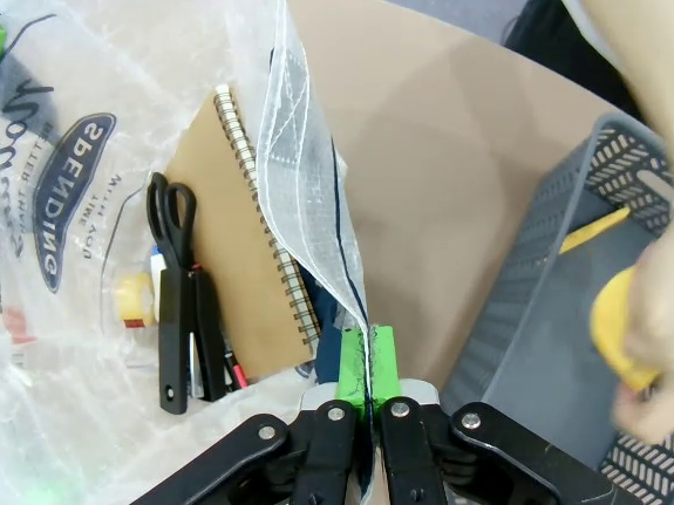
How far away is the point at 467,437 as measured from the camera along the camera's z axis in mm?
89

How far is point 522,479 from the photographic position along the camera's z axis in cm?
7.8

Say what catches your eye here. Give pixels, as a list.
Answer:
- tape roll (133, 298)
- dark grey lattice basket (526, 323)
- tan spiral notebook (245, 253)

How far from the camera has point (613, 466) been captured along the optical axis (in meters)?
0.312

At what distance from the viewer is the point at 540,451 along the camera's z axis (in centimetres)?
8.1

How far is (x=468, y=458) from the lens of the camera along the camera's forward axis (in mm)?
90
